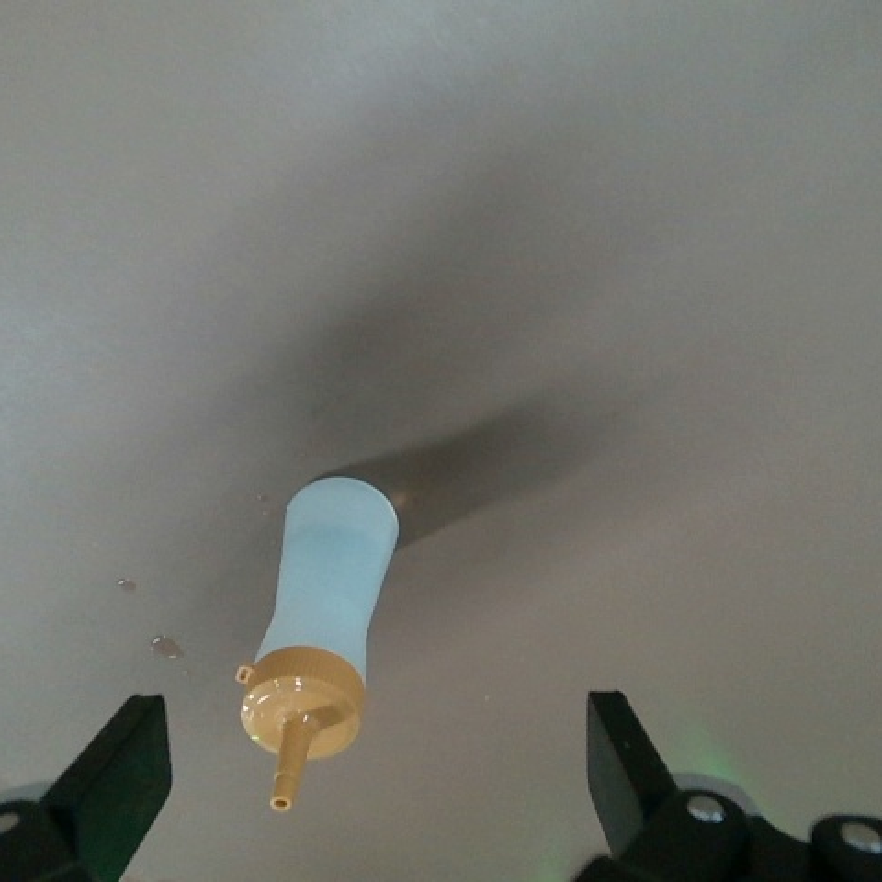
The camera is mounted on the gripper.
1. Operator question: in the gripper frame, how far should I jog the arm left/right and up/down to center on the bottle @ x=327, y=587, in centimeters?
It's 4 centimeters left and 4 centimeters down.
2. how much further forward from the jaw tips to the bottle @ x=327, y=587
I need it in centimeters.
About 19 centimeters along the axis.
